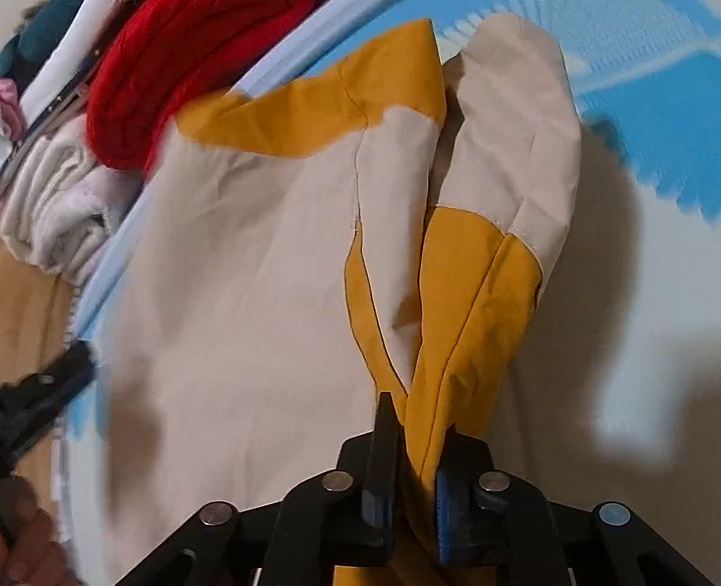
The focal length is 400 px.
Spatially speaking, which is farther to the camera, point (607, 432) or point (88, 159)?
point (88, 159)

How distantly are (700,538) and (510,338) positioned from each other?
96 millimetres

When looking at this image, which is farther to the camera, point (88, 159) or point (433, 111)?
point (88, 159)

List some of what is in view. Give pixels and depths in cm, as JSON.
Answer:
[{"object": "garment", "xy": [461, 327], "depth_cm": 9.3}]

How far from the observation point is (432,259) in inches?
4.40

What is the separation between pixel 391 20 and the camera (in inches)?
10.83

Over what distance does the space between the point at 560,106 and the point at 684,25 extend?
4.64 inches

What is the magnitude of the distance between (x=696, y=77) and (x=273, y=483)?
27.1 cm

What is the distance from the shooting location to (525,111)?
11.1cm

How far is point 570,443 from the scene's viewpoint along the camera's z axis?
0.110m

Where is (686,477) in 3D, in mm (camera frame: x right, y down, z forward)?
(99, 58, 80)

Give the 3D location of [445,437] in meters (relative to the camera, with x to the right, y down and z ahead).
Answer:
(0.020, 0.034, 0.088)

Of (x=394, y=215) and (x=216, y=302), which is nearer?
(x=394, y=215)

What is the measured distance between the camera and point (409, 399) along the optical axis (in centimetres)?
9.8

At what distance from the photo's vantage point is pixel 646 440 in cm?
9.4

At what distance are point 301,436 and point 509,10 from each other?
0.896 feet

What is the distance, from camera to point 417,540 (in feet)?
0.272

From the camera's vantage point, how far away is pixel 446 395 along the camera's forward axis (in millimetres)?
90
